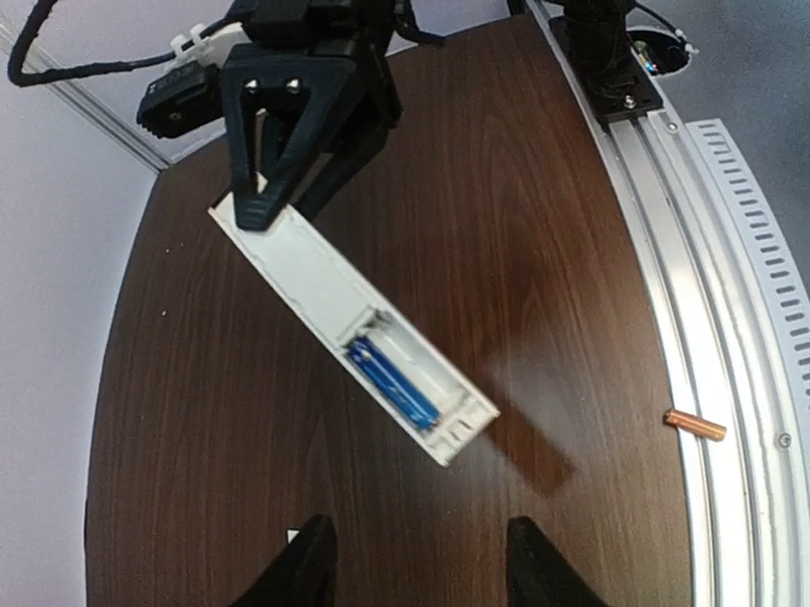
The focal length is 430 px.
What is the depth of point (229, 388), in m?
0.399
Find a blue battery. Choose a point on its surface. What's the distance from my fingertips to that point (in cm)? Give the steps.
Where the fingertips would meet: pixel (420, 536), depth ~ 9.3 cm
Blue battery: pixel (400, 392), depth ~ 15.8 cm
Ahead = object depth - fingertip depth = 15.8 - 9.3 = 6.5 cm
Right of the fingertips ~ -0.7 cm
Down from the fingertips ~ -2.4 cm
Distance = sqrt(ahead**2 + right**2 + down**2) = sqrt(6.5**2 + (-0.7)**2 + (-2.4)**2) = 7.0 cm
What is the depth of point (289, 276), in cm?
16.8
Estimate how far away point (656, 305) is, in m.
0.273
